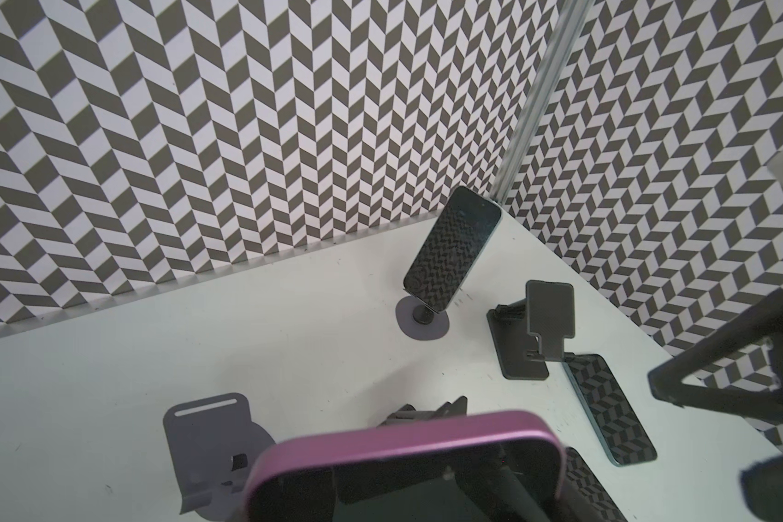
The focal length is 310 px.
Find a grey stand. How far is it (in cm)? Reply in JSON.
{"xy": [425, 325], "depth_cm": 47.3}
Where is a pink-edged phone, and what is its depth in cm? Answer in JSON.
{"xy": [453, 483], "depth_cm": 6.2}
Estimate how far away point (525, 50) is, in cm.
54.7
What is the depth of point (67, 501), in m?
0.28
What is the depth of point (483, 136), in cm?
63.6
